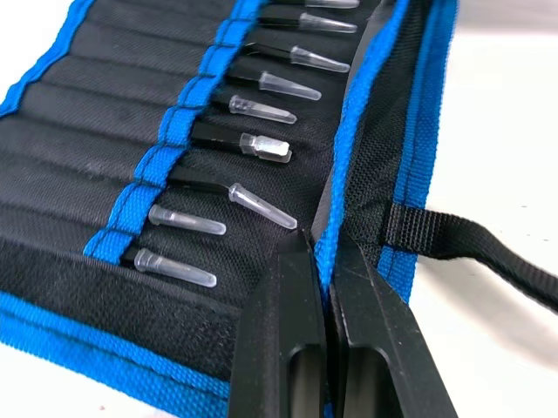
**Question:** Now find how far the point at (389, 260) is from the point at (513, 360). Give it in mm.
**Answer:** 45 millimetres.

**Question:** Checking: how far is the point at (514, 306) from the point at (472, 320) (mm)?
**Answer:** 15 millimetres.

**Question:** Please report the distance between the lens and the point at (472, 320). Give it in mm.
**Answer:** 103 millimetres.

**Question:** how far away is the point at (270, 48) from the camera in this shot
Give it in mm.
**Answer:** 145 millimetres.

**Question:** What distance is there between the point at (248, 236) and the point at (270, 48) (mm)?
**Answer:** 86 millimetres.

